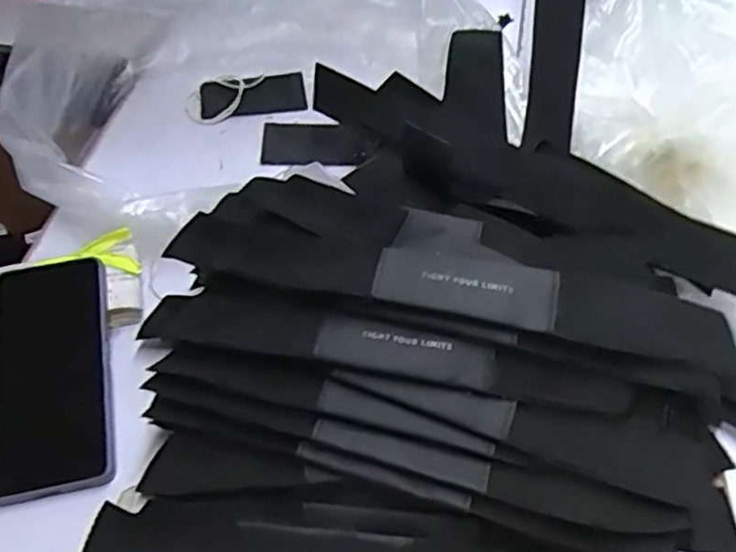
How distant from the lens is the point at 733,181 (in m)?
0.466

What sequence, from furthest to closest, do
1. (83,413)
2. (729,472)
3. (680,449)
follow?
(83,413) → (729,472) → (680,449)

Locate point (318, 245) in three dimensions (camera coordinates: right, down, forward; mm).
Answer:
(-31, -19, 415)

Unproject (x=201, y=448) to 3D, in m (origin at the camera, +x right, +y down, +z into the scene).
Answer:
(-0.103, 0.107, 0.412)

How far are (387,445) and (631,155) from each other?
28.4 centimetres

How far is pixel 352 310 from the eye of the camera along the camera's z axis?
38.8 cm

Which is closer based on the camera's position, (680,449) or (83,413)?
(680,449)

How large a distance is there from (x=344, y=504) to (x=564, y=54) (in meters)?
0.373

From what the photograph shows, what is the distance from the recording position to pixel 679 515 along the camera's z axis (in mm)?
350

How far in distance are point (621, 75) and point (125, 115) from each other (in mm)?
452

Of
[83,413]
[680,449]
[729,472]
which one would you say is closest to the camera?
[680,449]

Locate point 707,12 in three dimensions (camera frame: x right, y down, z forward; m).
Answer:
(0.240, -0.186, 0.473)

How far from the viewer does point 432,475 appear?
1.242 ft

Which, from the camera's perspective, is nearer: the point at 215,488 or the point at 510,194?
the point at 215,488

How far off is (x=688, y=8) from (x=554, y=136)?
0.124 meters

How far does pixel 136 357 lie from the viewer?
47.9 cm

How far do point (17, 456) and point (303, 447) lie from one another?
0.869 ft

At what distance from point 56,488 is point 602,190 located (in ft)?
1.417

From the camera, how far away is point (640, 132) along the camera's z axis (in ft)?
1.633

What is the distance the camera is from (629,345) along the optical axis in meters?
0.373

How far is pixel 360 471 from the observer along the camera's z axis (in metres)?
0.385

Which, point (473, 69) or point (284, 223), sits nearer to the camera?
point (284, 223)

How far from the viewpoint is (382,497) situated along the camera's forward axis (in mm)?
393
